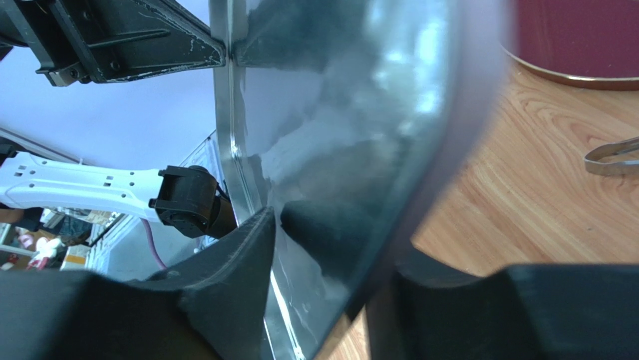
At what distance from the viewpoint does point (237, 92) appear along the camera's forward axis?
21.6cm

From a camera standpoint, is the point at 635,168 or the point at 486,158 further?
the point at 486,158

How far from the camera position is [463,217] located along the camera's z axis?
0.336 metres

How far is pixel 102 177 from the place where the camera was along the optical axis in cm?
42.7

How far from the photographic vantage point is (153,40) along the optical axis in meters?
0.199

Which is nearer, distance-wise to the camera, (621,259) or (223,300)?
(223,300)

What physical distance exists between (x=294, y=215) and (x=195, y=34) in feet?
0.437

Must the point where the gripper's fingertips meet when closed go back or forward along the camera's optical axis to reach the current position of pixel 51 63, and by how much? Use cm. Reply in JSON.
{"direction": "forward", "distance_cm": 3.8}

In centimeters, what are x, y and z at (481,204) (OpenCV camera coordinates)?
(17.2, 2.7, 33.1)

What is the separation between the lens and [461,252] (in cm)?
32.2

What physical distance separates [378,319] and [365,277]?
0.013m

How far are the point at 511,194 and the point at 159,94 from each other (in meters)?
0.656

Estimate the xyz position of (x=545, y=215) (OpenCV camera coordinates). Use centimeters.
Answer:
(21.2, 3.3, 29.3)

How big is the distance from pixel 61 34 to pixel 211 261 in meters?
0.200

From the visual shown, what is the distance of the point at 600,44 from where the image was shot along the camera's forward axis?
0.328 m

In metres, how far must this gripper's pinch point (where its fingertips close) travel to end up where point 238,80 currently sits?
0.113

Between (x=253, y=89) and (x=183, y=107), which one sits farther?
(x=183, y=107)

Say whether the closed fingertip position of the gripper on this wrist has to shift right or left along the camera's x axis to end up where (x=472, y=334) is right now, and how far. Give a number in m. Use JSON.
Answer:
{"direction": "right", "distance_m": 0.022}

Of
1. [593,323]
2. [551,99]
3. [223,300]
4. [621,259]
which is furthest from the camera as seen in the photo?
[551,99]

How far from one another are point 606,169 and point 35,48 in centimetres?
43.3

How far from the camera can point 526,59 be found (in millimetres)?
367

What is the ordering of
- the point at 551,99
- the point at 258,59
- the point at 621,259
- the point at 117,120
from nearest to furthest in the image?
the point at 258,59, the point at 621,259, the point at 551,99, the point at 117,120

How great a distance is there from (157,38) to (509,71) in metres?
0.376

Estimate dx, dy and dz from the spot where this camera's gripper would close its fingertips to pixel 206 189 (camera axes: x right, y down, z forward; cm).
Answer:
(-15.3, -0.2, 30.3)

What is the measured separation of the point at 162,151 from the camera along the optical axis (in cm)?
75.0

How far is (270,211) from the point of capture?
13.9cm

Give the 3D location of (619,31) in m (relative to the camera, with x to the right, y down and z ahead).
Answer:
(0.307, -0.148, 0.323)
